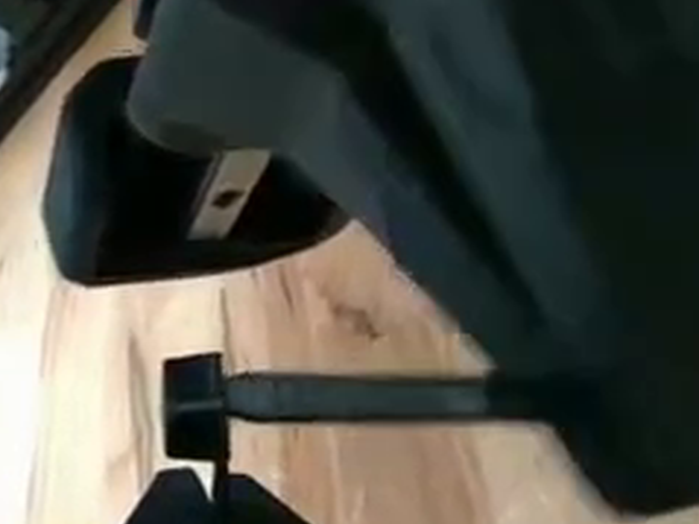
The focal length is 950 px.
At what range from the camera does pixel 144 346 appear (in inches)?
11.75

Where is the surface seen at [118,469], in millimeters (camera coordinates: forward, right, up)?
(277, -70, -63)

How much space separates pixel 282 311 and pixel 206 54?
143 mm

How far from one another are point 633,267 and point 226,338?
18.6 centimetres

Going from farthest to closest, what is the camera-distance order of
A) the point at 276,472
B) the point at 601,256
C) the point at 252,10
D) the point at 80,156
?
the point at 276,472 > the point at 80,156 > the point at 252,10 > the point at 601,256

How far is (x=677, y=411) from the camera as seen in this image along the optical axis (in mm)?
91

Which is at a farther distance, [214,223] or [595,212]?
[214,223]

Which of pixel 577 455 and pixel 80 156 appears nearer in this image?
pixel 577 455

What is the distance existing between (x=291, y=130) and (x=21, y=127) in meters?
0.427

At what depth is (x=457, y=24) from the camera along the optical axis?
95 millimetres

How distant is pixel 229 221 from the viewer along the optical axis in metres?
0.182

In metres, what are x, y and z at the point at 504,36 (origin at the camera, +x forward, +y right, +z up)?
(0.093, 0.013, 0.020)

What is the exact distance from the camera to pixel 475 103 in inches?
3.75

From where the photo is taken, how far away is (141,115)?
129 millimetres

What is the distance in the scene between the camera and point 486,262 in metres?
0.099

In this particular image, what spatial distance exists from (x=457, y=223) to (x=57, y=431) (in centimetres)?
25.0

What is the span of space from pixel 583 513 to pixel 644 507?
0.265 ft

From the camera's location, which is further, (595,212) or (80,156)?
(80,156)

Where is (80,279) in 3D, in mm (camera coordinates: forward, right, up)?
(171, -50, -3)

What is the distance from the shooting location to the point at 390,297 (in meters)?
0.228

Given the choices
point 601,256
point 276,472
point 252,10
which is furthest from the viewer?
point 276,472

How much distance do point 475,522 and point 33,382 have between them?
221mm

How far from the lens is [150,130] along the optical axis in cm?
13.0
